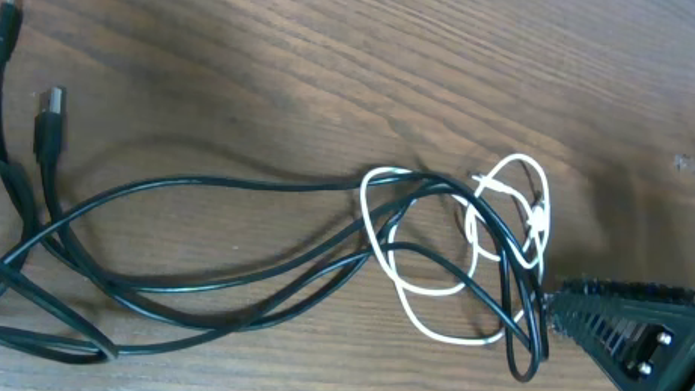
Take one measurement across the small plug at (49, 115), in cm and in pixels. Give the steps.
Physical size ~ 3.7 cm
Opposite edges: (46, 164), (51, 88)
Size in pixels = sqrt((51 - 46)**2 + (164 - 88)**2) = 76 px
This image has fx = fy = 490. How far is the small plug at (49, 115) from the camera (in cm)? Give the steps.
Depth = focal length * physical size / size in pixels = 490 * 3.7 / 76 = 23.9 cm
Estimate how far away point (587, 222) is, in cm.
38.7
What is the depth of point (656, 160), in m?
0.433
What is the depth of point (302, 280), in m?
0.278
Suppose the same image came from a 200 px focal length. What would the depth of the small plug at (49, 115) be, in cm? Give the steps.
Depth = focal length * physical size / size in pixels = 200 * 3.7 / 76 = 9.7 cm
